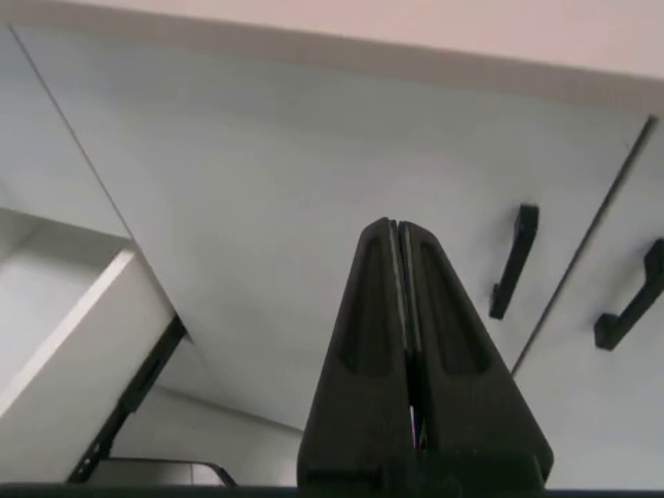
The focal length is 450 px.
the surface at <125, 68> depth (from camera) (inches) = 11.5
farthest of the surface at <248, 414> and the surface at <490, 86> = surface at <248, 414>
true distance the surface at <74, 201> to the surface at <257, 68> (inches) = 11.2
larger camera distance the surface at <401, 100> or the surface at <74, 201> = surface at <74, 201>
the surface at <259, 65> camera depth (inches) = 10.1
